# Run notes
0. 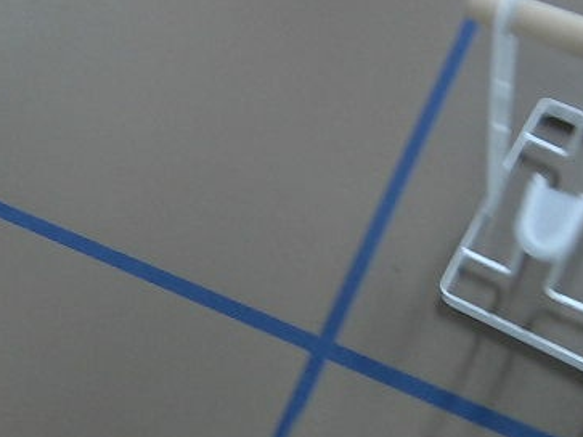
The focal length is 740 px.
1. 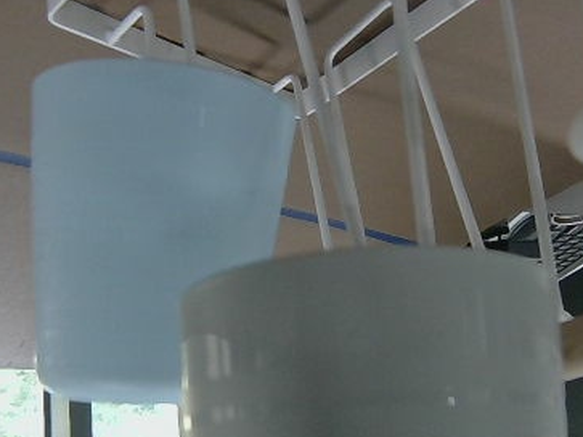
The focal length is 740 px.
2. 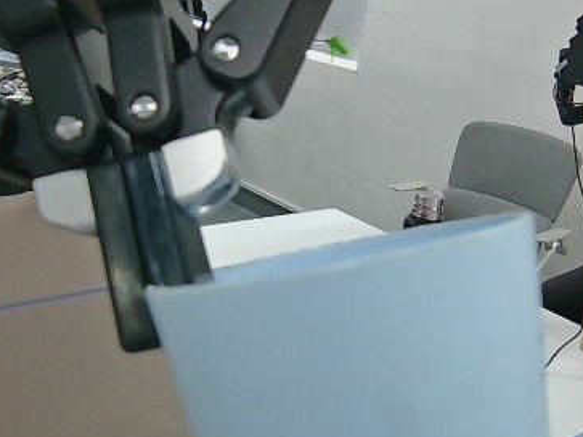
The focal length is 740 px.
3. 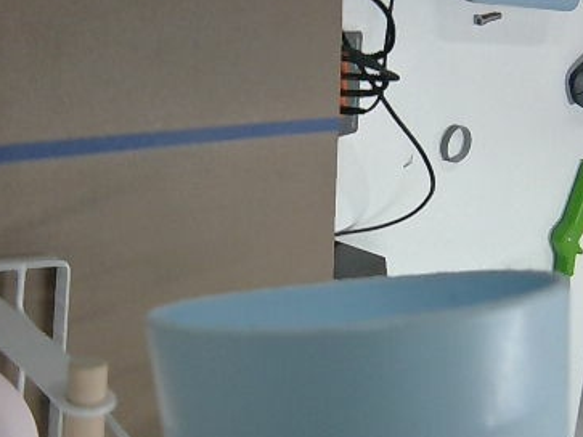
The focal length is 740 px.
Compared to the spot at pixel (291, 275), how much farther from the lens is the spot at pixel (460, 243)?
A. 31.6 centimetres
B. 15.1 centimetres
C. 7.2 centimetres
A.

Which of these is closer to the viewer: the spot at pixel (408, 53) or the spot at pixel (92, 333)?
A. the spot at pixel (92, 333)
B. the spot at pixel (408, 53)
A.

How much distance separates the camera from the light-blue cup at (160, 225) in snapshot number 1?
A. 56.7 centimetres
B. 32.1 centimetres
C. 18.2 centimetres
C.

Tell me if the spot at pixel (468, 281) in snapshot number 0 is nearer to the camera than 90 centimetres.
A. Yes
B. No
A.

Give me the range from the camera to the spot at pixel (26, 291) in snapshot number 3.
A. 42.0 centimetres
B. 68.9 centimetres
A.

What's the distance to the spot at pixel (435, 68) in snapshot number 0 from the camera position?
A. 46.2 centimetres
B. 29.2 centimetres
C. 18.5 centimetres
A.

